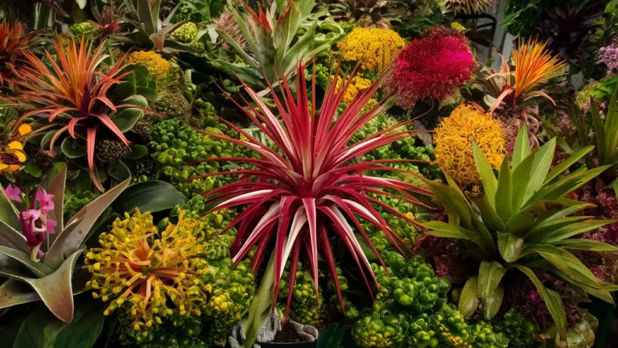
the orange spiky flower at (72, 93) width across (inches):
10
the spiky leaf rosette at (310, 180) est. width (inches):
16
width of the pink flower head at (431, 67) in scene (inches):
8
